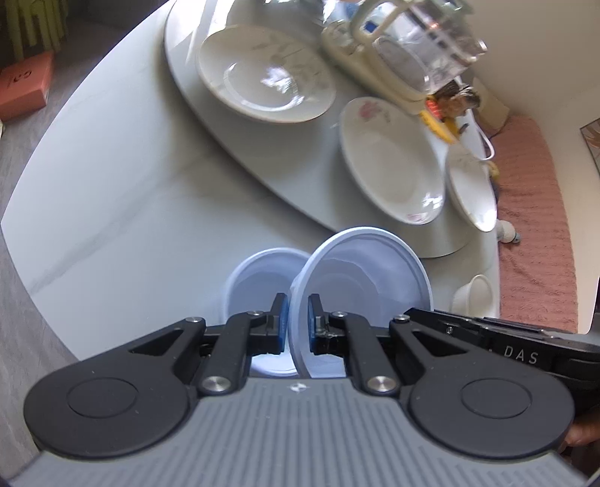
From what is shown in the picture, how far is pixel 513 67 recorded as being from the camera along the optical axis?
1.215 meters

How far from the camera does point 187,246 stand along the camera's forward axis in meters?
0.277

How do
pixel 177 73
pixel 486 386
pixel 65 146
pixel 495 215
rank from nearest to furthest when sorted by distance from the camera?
pixel 486 386 < pixel 65 146 < pixel 177 73 < pixel 495 215

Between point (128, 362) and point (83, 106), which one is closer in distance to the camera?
point (128, 362)

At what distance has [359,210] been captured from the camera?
36.6 cm

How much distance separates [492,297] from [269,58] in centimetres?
56.7

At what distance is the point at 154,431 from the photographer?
0.040 m

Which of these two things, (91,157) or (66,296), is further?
(91,157)

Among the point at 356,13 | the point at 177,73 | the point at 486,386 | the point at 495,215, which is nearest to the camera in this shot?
the point at 486,386

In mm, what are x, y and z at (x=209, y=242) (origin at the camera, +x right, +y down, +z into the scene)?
(-94, 5, 288)

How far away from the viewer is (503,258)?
1298mm

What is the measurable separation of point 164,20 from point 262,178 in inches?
13.76

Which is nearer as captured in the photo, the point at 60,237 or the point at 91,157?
the point at 60,237

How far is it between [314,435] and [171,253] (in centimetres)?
25.9

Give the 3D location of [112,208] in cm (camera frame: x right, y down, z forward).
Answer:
(-19.3, -3.0, 24.8)

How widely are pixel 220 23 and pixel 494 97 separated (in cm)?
195.5

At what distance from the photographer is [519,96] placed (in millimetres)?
1377

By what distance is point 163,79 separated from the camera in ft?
1.006

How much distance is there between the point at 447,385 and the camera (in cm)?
5.6

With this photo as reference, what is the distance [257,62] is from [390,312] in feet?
1.189

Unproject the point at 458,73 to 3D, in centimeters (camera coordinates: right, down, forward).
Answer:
(27.2, -28.0, 36.4)

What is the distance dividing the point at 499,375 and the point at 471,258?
54.3 centimetres

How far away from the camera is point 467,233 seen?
18.92 inches
